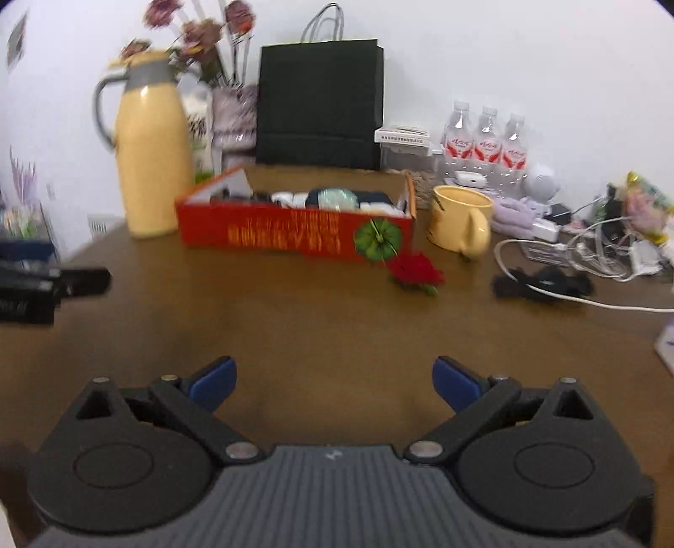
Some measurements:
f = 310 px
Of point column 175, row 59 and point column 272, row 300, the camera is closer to point column 272, row 300.
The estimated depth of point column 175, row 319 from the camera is twenty-nine centimetres.
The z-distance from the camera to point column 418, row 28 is forty-seven centimetres.
